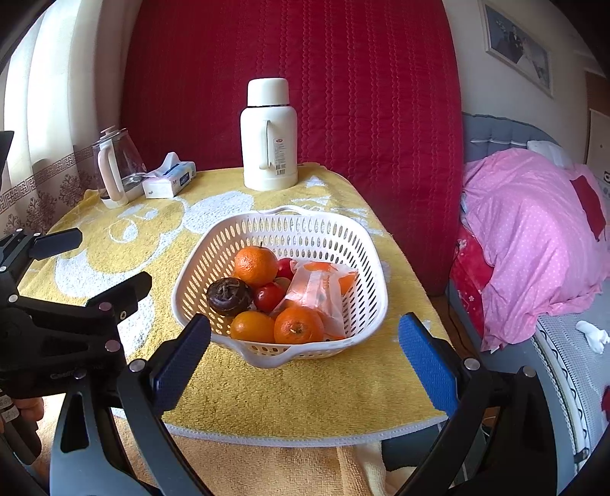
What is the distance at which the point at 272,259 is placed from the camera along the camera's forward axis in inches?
8.23

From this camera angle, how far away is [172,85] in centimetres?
77.3

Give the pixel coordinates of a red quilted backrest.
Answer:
[290, 57]

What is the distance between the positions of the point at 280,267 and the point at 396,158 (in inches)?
35.42

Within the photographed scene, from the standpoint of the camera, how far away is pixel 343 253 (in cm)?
25.7

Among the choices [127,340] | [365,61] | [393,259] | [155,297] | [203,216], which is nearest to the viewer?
[127,340]

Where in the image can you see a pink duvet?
(534, 229)

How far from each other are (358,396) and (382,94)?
1.085 meters

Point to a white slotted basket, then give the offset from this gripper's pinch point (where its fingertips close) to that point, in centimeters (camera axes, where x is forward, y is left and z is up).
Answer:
[366, 267], offset (7.8, -5.7, 2.1)

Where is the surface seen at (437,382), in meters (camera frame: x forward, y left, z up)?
(0.066, -0.050, -0.049)

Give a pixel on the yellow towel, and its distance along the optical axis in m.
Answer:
(267, 389), 0.167 m

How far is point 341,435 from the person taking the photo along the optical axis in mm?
132

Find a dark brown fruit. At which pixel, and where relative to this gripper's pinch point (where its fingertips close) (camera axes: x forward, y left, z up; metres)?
[229,296], offset (0.059, 0.062, -0.002)

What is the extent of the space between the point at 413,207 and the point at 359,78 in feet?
2.099

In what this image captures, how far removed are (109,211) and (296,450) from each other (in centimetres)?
62.2

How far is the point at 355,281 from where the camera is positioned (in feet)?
0.729

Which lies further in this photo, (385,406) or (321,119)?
(321,119)

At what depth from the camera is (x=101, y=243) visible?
0.331 metres

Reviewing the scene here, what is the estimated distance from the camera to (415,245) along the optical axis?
41.67 inches

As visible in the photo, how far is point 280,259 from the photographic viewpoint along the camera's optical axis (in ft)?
0.872

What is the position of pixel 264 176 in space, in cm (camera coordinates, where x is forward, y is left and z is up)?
(47.0, 8.0, 15.4)

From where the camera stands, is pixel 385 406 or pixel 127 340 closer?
pixel 385 406
